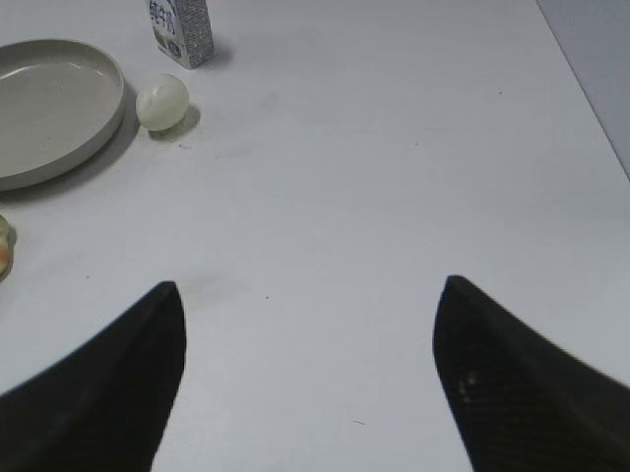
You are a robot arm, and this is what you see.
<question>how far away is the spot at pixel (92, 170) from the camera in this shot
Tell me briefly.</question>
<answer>The z-distance from the camera to the spot at pixel (92, 170) is 463 mm.</answer>
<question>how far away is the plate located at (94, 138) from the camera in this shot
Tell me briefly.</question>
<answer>The z-distance from the camera to the plate located at (94, 138) is 444 mm.</answer>
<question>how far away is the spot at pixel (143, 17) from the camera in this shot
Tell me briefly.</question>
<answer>The z-distance from the camera to the spot at pixel (143, 17) is 616 mm.</answer>
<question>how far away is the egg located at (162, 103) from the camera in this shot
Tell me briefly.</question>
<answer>The z-distance from the camera to the egg located at (162, 103) is 451 mm.</answer>
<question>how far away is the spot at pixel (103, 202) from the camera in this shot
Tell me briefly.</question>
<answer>The z-distance from the camera to the spot at pixel (103, 202) is 440 mm.</answer>
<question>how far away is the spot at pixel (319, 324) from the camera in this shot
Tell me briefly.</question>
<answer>The z-distance from the camera to the spot at pixel (319, 324) is 363 mm.</answer>
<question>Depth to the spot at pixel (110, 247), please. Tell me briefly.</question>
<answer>Seen from the camera, the spot at pixel (110, 247) lies at a depth of 410 mm.</answer>
